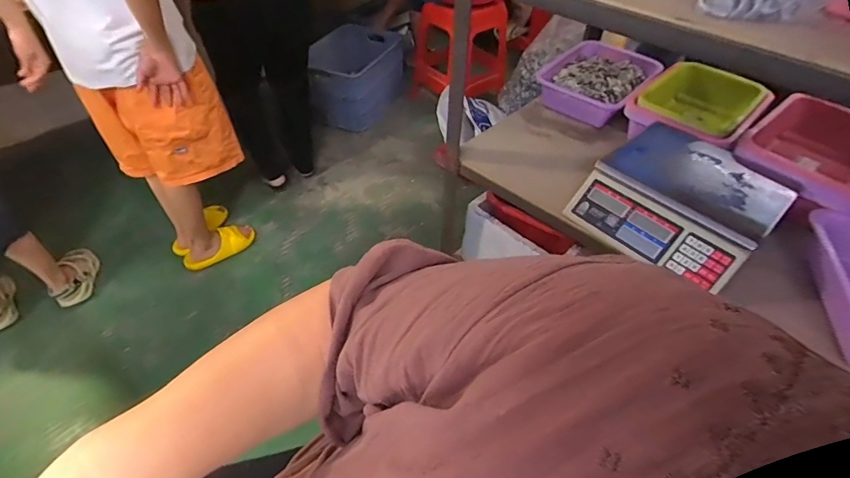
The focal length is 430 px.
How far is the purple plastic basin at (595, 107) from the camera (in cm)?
113.0
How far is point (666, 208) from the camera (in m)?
0.770
